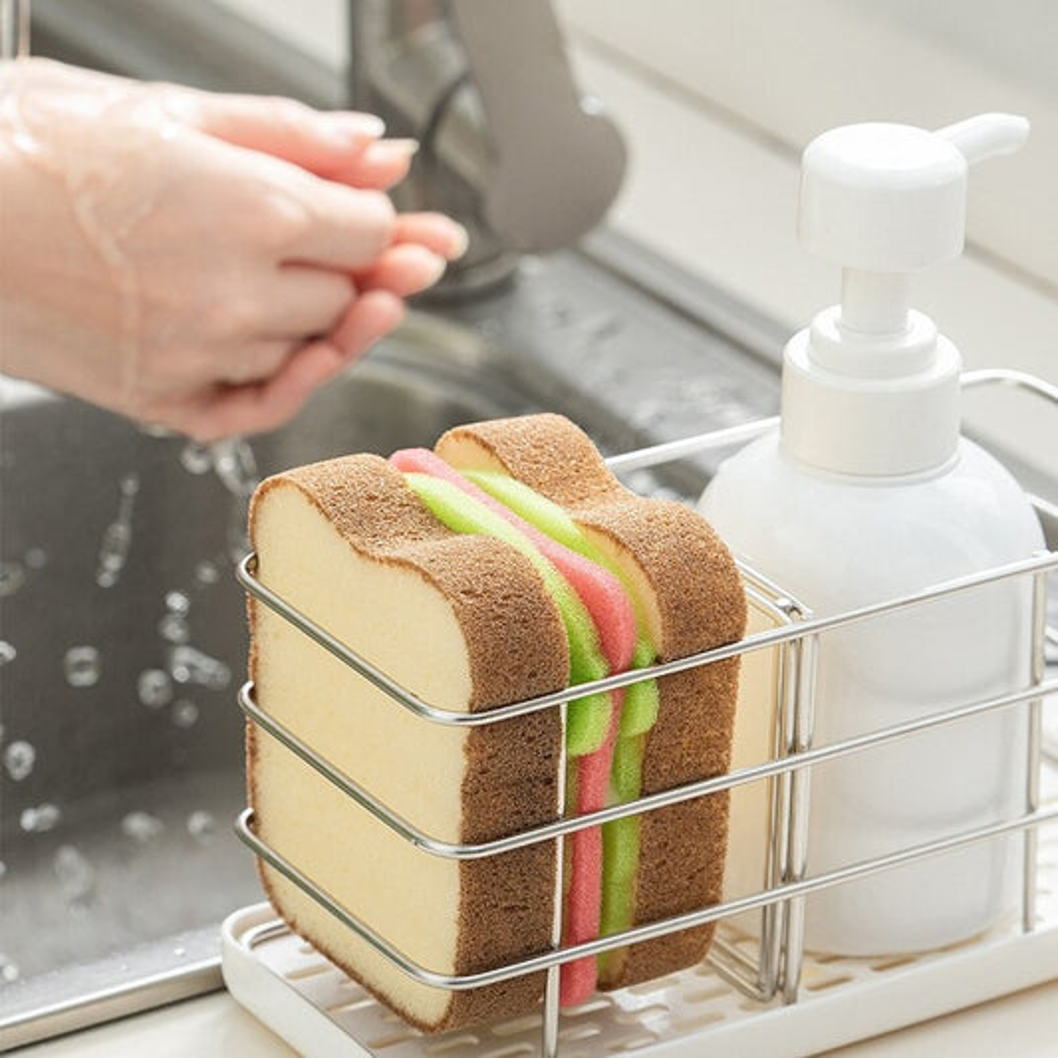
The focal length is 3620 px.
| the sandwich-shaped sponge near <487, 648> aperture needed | 9.2 cm |
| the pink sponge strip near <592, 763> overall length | 10.6 cm |
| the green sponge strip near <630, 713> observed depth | 68.4 cm |
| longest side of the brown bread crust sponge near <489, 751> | 10.7 cm |
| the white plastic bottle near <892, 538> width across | 6.0 cm |
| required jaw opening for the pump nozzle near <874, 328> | 3.7 cm |
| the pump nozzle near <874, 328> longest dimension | 6.9 cm |
